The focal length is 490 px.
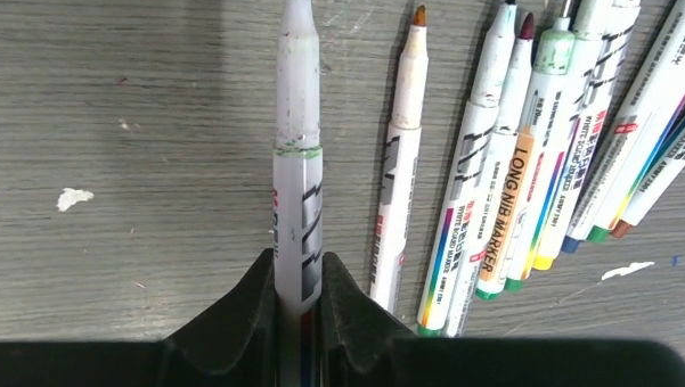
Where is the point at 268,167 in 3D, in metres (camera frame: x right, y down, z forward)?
(-0.023, -0.008, 0.151)

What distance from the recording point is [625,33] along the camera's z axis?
15.7 centimetres

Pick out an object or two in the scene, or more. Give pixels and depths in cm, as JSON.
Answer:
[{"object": "uncapped green-tipped pen", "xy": [298, 95], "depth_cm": 10.5}]

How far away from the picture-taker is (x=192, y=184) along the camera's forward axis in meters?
0.15

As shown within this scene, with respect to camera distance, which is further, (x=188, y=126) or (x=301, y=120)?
(x=188, y=126)

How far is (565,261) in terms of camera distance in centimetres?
21.9

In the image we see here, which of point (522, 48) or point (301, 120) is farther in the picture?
point (522, 48)

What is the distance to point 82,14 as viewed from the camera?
0.11m

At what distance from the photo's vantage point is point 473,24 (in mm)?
149

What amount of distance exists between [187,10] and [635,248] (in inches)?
8.43

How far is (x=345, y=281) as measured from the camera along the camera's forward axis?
0.372ft

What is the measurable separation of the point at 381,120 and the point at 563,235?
0.303 ft

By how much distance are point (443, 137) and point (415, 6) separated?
4.4 centimetres

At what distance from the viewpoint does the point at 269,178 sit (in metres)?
0.15

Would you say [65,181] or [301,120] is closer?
[301,120]

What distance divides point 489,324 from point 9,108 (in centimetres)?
20.1

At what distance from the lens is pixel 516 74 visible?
0.505 feet

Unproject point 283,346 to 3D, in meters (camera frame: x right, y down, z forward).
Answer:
(-0.014, 0.035, 0.110)
